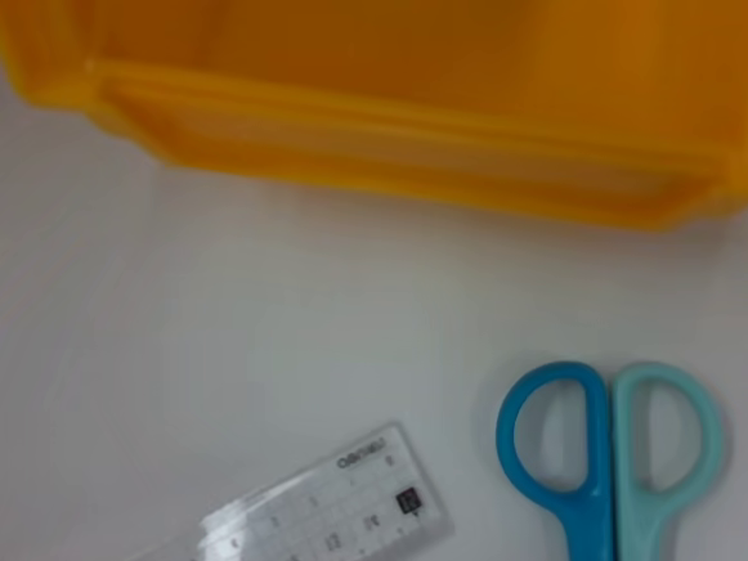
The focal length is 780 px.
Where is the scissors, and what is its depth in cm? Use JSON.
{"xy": [613, 520], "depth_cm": 18.3}
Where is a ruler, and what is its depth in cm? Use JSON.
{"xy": [290, 546], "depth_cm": 18.5}
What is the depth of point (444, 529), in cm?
18.6
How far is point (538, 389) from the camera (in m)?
0.191
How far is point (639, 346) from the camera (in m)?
0.193
